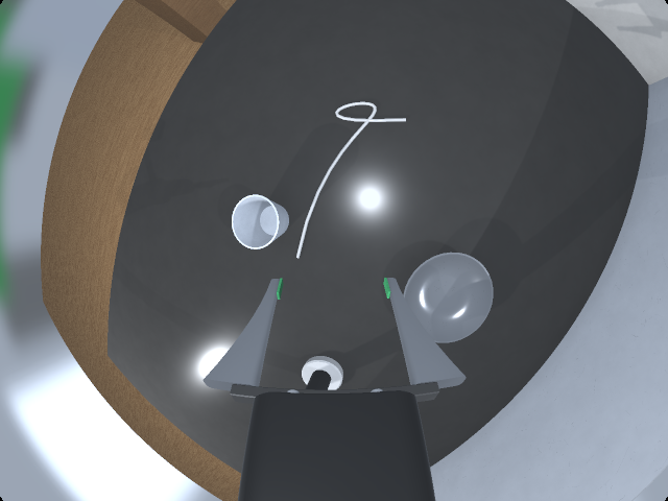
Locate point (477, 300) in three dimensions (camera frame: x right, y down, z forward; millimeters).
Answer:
(268, 93, 425)

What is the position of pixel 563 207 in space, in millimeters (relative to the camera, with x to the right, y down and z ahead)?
(468, -89, 376)

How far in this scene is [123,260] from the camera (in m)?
0.612

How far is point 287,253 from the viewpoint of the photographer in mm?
499

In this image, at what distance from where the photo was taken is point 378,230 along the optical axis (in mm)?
459

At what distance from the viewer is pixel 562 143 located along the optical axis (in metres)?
0.355

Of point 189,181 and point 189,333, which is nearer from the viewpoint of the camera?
point 189,181

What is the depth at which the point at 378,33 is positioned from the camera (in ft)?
1.301

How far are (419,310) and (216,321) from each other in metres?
0.457

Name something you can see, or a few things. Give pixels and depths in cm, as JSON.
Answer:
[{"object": "bowl", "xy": [450, 295], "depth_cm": 44.6}, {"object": "cup", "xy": [258, 221], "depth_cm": 49.1}]

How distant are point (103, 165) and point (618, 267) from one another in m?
3.352

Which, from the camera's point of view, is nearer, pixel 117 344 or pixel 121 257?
pixel 121 257

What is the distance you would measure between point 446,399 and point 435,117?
1.940 feet

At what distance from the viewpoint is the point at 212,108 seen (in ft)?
1.598

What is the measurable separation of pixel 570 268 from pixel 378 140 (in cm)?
49.0

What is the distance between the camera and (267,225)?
0.495m

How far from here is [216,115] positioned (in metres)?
0.487

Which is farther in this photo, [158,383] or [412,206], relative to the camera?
[158,383]
